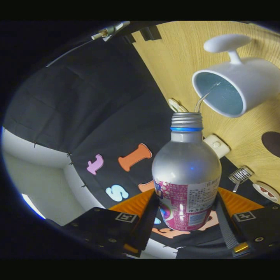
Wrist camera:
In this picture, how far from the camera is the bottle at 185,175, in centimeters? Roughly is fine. 9 cm
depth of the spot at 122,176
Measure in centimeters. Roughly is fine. 79 cm
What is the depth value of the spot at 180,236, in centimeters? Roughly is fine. 59 cm
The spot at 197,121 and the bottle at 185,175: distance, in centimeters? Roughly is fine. 5 cm
